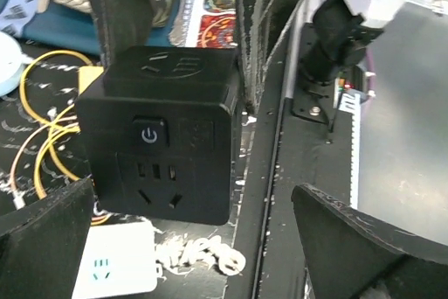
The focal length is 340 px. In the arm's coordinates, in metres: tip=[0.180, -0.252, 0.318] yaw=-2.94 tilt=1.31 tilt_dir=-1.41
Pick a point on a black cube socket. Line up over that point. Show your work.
Black cube socket: at (160, 114)
Where the gripper would land: (195, 192)
Error right in the image ≈ -0.017 m
Error up in the image ≈ 0.015 m
Image right, in the arm's axes = (cos(yaw), sin(yaw)) = (cos(-2.94), sin(-2.94)) = (-0.980, -0.200)
Image up, in the arm's axes = (-sin(yaw), cos(yaw)) = (0.200, -0.980)
Move = error right * image right + error up * image up = -0.017 * (-0.980, -0.200) + 0.015 * (0.200, -0.980) = (0.020, -0.011) m
Target = tip + move = (0.180, -0.252) + (0.020, -0.011) = (0.200, -0.263) m
Length of the move = sqrt(0.020^2 + (-0.011)^2) = 0.023 m
Lined up to begin with (within 0.02 m)? 0.023 >= 0.02, so no
